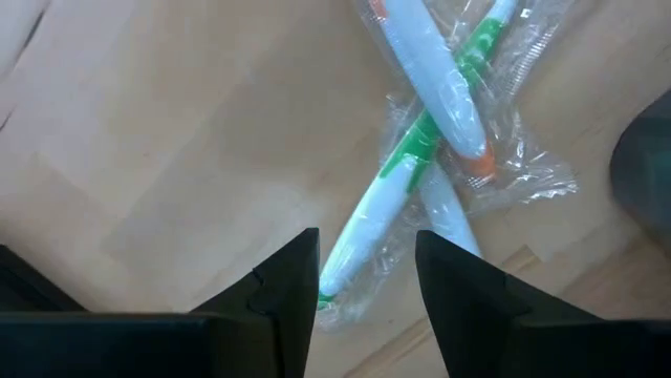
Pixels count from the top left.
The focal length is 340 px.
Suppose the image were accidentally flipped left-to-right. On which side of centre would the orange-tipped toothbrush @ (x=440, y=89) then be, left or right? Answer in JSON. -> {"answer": "left"}
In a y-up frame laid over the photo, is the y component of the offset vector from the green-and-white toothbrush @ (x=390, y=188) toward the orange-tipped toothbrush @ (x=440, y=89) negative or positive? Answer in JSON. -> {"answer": "positive"}
